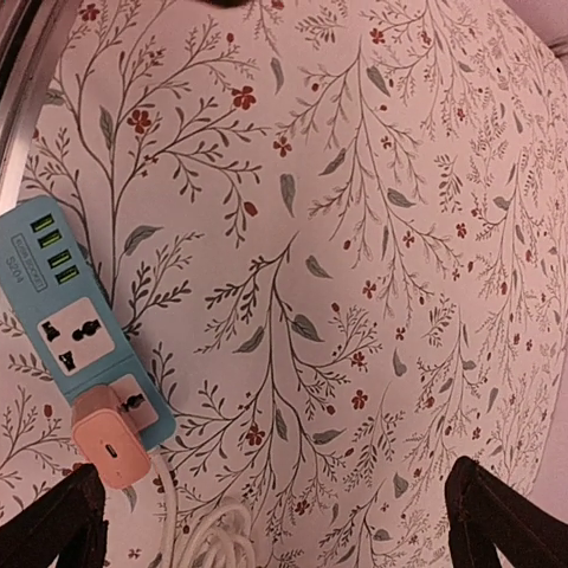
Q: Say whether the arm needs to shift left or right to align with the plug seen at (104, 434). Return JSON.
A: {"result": "left"}
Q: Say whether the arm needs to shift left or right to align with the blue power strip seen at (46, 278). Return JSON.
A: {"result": "left"}
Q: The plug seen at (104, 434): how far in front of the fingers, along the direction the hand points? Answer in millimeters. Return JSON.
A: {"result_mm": 62}
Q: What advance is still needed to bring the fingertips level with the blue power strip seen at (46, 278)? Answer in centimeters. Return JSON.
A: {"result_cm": 11.3}
